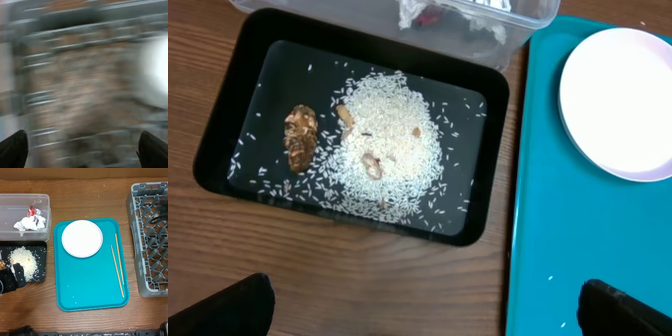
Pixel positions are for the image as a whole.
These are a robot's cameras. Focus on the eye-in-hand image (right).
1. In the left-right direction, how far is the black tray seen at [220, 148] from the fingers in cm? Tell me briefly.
That's 19.9 cm left.
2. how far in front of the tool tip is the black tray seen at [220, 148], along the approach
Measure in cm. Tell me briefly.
Roughly 21.4 cm.
